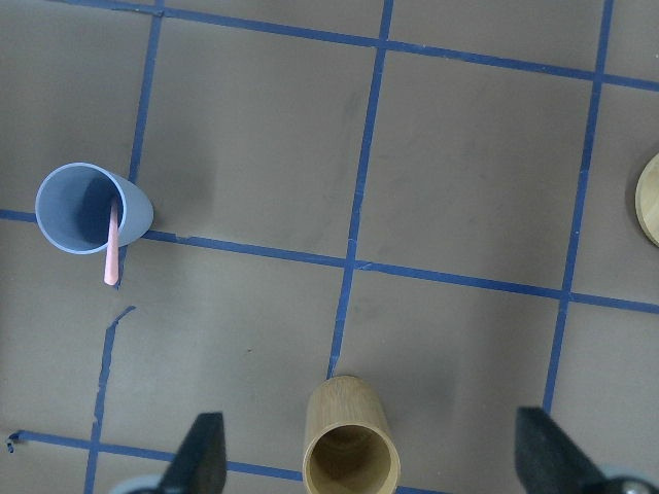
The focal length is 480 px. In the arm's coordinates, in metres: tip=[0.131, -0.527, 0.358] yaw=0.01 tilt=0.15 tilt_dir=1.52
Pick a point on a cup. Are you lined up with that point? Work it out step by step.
Cup: pixel (91, 211)
Where the gripper would land: (341, 312)
Offset right in the picture: about -0.254 m
Offset up in the picture: about 0.113 m
Picture right, in the arm's axes = (cos(yaw), sin(yaw)) = (cos(0.01), sin(0.01)) = (1.000, 0.010)
Picture up, in the arm's axes = (-sin(yaw), cos(yaw)) = (-0.010, 1.000)
Move = offset right * picture right + offset up * picture up = -0.254 * (1.000, 0.010) + 0.113 * (-0.010, 1.000) = (-0.255, 0.110) m
New position = tip + move = (0.131, -0.527) + (-0.255, 0.110) = (-0.124, -0.417) m
Length of the move = sqrt((-0.255)^2 + 0.110^2) = 0.278 m
Lined up (within 0.02 m)? 0.278 >= 0.02, so no
